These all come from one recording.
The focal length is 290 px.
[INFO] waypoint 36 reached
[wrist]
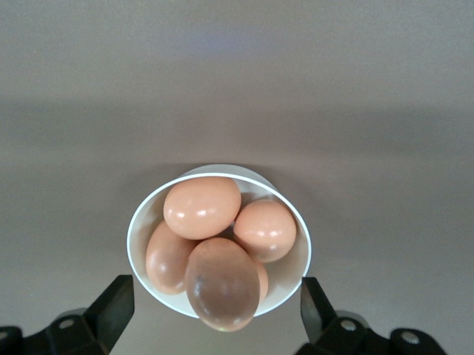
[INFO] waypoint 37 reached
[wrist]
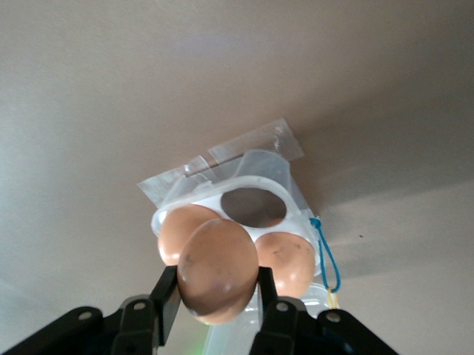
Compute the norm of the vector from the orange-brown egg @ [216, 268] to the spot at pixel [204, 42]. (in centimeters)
Roughly 12 centimetres.
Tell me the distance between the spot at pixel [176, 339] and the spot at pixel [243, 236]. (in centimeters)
Roughly 38 centimetres.
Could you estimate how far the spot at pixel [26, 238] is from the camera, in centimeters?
Roughly 32 centimetres.
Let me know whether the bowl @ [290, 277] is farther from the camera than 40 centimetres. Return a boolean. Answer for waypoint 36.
False
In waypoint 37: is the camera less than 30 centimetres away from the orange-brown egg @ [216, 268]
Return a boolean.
True
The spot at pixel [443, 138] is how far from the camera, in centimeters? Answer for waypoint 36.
Roughly 20 centimetres.
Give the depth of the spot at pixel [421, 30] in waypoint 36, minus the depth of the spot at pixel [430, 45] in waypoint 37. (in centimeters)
4 centimetres.
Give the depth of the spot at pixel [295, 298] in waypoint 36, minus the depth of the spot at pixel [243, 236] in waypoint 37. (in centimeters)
11 centimetres.
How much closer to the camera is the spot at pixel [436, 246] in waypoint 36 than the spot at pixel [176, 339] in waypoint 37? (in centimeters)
21 centimetres.
